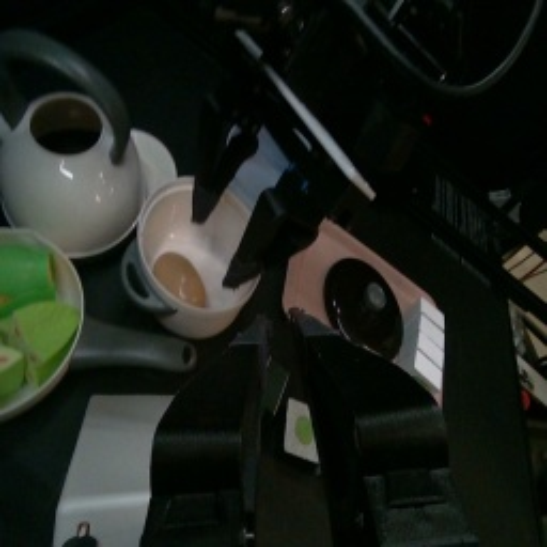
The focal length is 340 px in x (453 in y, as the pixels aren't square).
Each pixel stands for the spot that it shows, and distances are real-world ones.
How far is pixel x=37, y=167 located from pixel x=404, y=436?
around 299 millimetres
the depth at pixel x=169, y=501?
around 69 millimetres
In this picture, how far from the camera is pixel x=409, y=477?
around 71 millimetres
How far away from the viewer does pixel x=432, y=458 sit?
around 71 millimetres
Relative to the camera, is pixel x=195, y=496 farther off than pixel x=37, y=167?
nope
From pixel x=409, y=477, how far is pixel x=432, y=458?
around 6 millimetres
